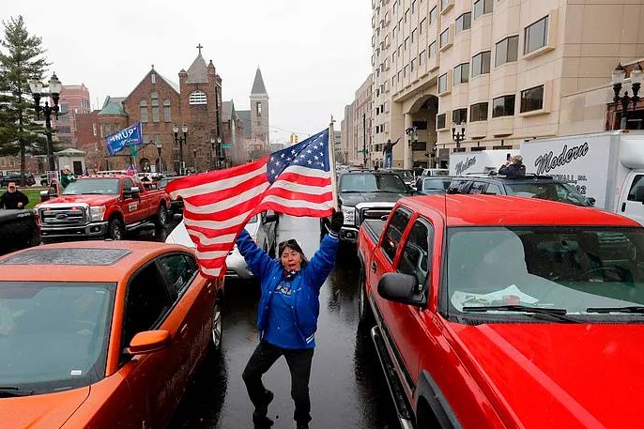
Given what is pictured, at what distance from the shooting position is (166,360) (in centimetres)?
315

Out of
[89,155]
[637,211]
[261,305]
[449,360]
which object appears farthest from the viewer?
[89,155]

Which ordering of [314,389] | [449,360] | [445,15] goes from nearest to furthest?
[449,360] < [314,389] < [445,15]

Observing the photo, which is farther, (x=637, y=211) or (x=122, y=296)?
(x=637, y=211)

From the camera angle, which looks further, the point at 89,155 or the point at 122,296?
the point at 89,155

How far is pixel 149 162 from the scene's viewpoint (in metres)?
64.8

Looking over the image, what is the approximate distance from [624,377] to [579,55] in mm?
27641

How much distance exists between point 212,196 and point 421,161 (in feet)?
193

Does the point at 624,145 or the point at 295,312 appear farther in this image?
the point at 624,145

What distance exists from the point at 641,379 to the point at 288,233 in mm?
11094

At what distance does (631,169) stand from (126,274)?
1219cm

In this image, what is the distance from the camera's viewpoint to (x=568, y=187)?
1059 centimetres

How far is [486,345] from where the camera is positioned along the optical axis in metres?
2.34

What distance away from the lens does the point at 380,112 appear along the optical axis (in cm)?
7033

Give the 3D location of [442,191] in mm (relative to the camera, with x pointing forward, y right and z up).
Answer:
(15362, 4093, 755)

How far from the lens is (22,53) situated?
39450 millimetres

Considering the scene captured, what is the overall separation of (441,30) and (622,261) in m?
42.6

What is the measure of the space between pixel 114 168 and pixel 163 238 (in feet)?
200

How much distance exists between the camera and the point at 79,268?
3.09 m

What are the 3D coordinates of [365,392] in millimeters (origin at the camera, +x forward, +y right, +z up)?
(4385, 426, -1783)

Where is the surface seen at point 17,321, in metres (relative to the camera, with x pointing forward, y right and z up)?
(2.70, -1.95, -0.69)

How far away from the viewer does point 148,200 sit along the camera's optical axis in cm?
1498

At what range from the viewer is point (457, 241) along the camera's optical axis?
10.6 ft
